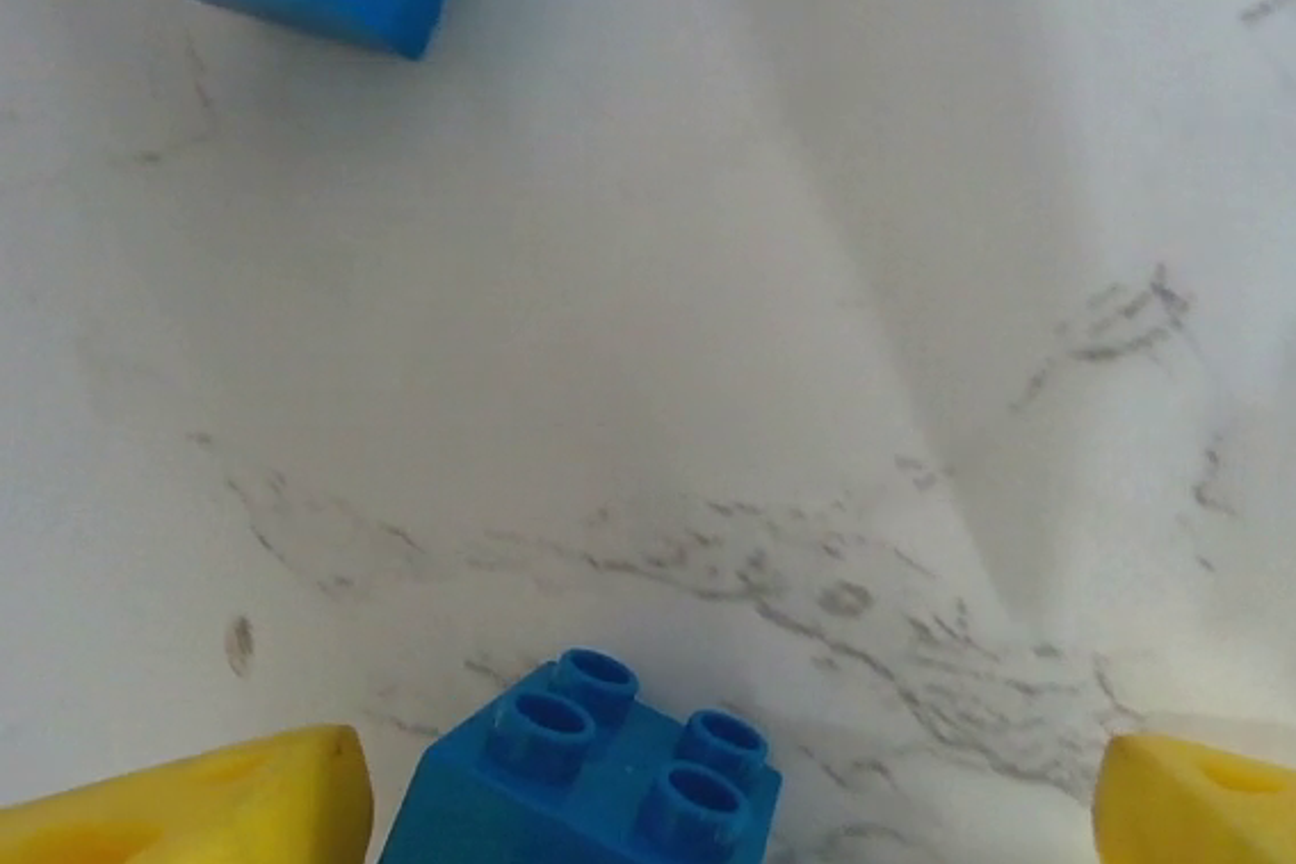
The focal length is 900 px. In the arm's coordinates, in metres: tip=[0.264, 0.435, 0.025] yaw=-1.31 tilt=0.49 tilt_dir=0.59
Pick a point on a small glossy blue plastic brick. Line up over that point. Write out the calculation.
Small glossy blue plastic brick: at (598, 837)
Spot straight below the gripper: (735, 780)
Gap right in the picture: about -0.009 m
Gap up in the picture: about 0.002 m
Picture right, in the arm's axes = (cos(yaw), sin(yaw)) = (cos(-1.31), sin(-1.31)) = (0.258, -0.966)
Picture up, in the arm's axes = (-sin(yaw), cos(yaw)) = (0.966, 0.258)
Move = gap right * picture right + gap up * picture up = -0.009 * (0.258, -0.966) + 0.002 * (0.966, 0.258) = (0.000, 0.009) m
Target = tip + move = (0.264, 0.435) + (0.000, 0.009) = (0.264, 0.444) m
Length of the move = sqrt(0.000^2 + 0.009^2) = 0.009 m
Lined up to begin with (within 0.02 m)? 0.009 < 0.02, so yes
